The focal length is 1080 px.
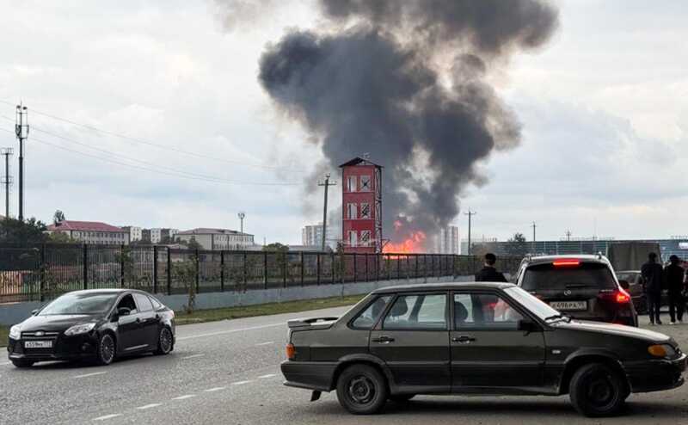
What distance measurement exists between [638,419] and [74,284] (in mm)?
27258

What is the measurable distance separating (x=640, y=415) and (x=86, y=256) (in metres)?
27.8

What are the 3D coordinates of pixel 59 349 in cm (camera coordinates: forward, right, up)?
(1866, -489, -236)

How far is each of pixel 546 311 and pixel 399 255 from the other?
62.5 m

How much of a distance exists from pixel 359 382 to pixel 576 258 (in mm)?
5335

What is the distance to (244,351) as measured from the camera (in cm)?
2108

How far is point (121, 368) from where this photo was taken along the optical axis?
18438 millimetres

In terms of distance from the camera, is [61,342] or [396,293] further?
[61,342]

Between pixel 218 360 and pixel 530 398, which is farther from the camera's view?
pixel 218 360

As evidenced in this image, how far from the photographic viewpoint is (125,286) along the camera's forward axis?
3831 cm

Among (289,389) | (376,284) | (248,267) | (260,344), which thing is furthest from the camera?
(376,284)

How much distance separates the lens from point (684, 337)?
70.5ft

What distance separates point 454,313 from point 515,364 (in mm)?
870

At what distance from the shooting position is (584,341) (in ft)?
36.0

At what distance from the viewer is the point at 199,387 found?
14820mm

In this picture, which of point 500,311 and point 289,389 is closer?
point 500,311

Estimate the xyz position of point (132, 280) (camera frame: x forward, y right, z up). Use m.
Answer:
(39.09, -7.64, -2.43)

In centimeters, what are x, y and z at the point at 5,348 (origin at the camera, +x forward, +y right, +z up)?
(2473, -772, -309)

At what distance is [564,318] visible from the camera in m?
11.7

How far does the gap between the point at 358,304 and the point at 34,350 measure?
872 centimetres

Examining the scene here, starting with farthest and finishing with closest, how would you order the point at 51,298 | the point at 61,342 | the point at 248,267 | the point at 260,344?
the point at 248,267, the point at 51,298, the point at 260,344, the point at 61,342

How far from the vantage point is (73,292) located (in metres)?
20.8

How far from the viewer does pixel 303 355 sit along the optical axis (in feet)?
39.2
